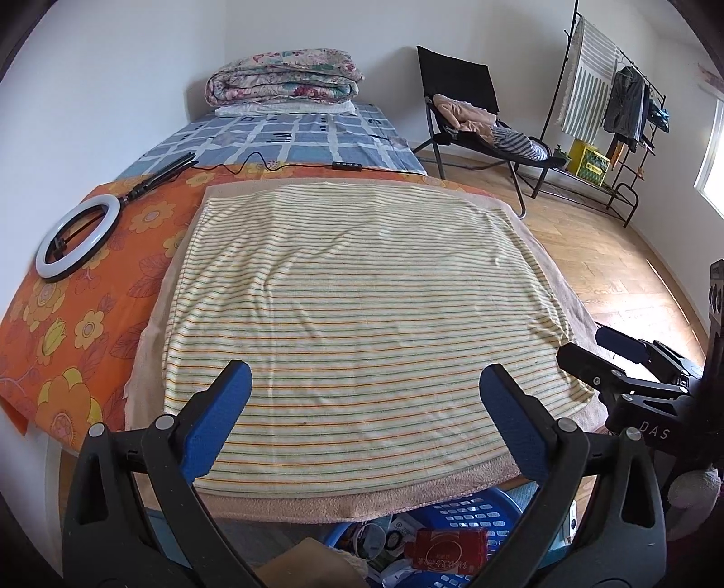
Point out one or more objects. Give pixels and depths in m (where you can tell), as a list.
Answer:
- perforated blue plastic basket (475, 514)
- soft striped towel (358, 290): 0.330 m

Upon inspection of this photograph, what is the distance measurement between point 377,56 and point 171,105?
3.977ft

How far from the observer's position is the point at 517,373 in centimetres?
27.8

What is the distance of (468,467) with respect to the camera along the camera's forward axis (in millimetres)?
203

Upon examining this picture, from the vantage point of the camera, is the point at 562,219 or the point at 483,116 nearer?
the point at 483,116

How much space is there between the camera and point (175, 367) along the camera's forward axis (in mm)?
221

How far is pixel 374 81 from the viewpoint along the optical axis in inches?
55.09

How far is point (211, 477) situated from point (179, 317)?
0.18 meters

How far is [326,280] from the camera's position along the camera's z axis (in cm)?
33.2

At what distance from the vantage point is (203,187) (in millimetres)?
484

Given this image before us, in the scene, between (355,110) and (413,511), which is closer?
(413,511)

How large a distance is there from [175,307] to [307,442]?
210 mm

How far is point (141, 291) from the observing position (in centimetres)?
29.2

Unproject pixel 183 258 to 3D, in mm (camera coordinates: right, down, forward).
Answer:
(-251, -37, 329)

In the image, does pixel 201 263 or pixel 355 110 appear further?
pixel 355 110

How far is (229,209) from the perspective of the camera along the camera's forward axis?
0.41m

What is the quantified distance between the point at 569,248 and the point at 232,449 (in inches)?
62.43

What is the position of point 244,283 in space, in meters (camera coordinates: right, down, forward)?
(-0.140, -0.002, 0.308)
